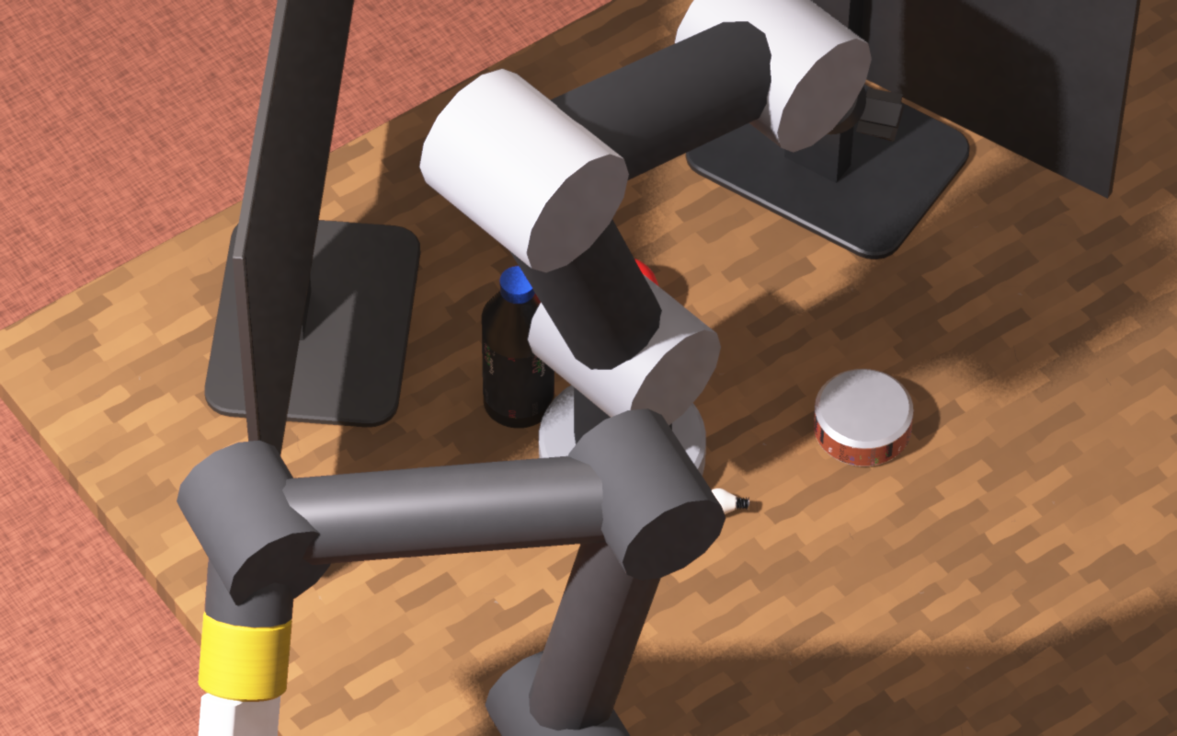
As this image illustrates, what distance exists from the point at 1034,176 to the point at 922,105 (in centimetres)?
17.8

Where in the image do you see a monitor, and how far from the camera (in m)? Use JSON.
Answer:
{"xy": [965, 76], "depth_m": 4.147}

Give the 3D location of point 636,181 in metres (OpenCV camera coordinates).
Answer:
(0.044, -0.168, 4.332)

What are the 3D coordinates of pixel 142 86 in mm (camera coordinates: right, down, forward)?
(-493, -311, 5312)

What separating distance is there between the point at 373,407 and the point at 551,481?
0.630 m

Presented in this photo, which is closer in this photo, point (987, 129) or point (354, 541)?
point (354, 541)

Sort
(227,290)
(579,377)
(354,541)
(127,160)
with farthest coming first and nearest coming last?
(127,160) → (227,290) → (579,377) → (354,541)

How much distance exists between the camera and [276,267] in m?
3.879

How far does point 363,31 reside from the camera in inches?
211.10

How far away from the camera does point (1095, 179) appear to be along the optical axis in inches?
163.12

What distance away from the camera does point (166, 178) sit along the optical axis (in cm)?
523.3

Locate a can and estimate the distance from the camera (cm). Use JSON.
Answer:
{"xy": [862, 417], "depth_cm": 413.2}

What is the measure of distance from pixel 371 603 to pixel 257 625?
0.460 m

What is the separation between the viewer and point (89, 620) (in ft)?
16.030

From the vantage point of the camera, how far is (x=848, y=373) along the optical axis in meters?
4.160

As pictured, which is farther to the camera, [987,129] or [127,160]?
[127,160]

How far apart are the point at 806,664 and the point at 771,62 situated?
1.726ft

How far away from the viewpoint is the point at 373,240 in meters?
4.277

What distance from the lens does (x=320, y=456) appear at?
4.146 meters
